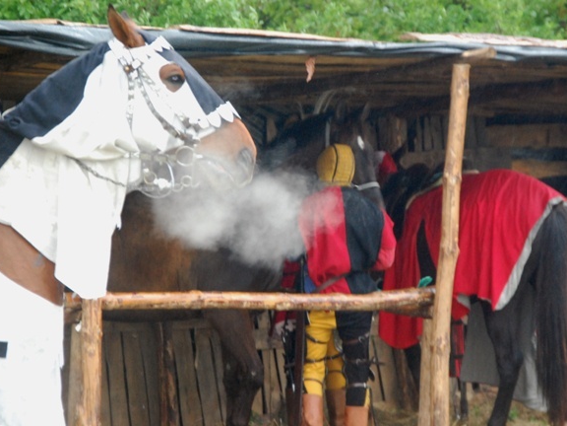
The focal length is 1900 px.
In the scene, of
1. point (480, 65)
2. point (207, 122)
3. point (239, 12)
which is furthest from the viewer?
point (239, 12)

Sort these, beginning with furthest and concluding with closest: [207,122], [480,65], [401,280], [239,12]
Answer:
1. [239,12]
2. [401,280]
3. [480,65]
4. [207,122]

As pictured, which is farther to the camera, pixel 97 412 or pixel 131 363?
pixel 131 363

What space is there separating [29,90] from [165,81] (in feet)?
17.8

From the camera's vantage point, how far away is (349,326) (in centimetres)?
1147

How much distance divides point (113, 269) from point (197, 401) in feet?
10.7

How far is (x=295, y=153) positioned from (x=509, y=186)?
1.43m

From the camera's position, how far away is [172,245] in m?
10.9

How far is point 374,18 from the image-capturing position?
75.0 feet

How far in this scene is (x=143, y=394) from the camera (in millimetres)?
13403

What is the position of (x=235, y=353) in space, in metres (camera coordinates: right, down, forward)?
(-0.28, 0.83, 11.24)

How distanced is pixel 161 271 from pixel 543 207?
102 inches

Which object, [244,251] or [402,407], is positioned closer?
[244,251]

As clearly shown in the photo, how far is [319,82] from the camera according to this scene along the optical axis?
1217cm

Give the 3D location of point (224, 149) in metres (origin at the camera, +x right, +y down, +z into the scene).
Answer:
(-0.24, -0.26, 7.65)

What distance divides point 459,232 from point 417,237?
25.5 inches

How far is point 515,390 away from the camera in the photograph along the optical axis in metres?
12.9

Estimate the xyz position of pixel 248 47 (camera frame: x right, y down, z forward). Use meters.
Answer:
(-0.17, -0.78, 8.99)

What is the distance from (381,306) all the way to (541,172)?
6.84 metres

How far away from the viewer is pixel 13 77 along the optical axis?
11374mm

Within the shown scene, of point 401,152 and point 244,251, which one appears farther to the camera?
point 401,152

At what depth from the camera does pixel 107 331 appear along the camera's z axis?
13.2 meters

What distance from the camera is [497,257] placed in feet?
39.6
